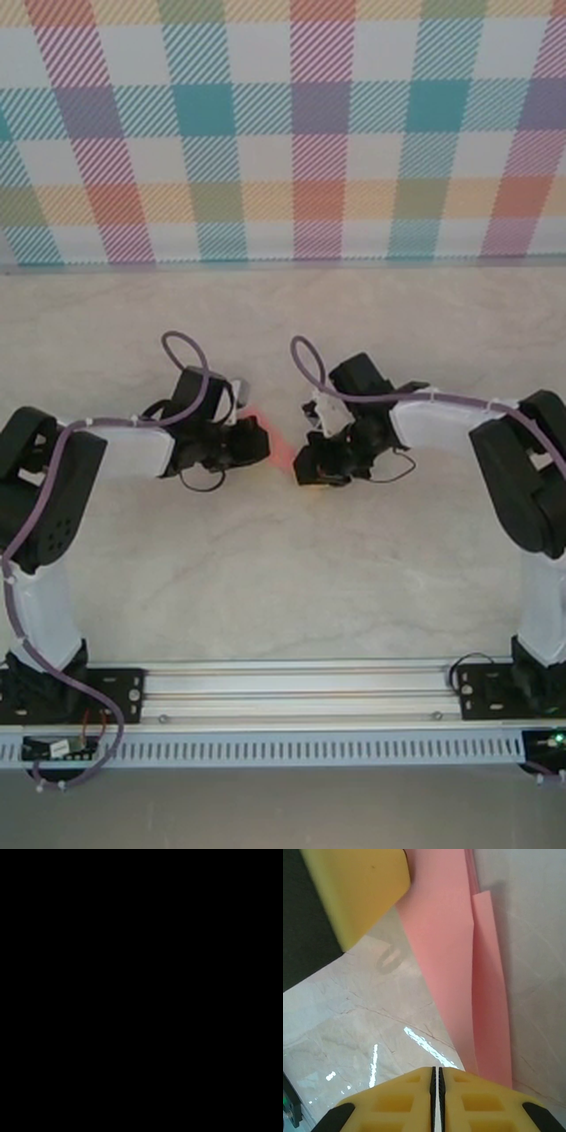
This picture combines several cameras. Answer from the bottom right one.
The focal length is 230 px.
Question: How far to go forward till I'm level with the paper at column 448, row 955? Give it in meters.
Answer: 0.022 m.

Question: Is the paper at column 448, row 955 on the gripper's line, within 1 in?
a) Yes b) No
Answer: b

